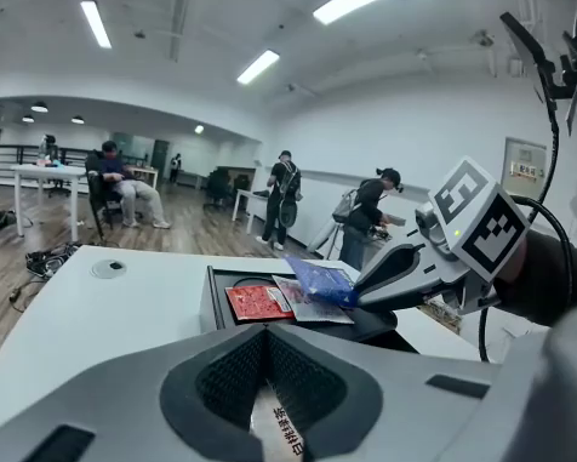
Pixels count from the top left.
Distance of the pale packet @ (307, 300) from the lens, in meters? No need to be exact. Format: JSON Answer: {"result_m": 0.2}
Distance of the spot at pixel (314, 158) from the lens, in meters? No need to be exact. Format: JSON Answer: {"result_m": 3.2}
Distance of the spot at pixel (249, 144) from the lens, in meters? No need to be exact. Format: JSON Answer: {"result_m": 4.8}
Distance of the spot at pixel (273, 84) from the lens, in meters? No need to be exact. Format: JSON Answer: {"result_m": 3.2}
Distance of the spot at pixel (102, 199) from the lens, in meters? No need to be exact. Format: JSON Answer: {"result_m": 1.5}
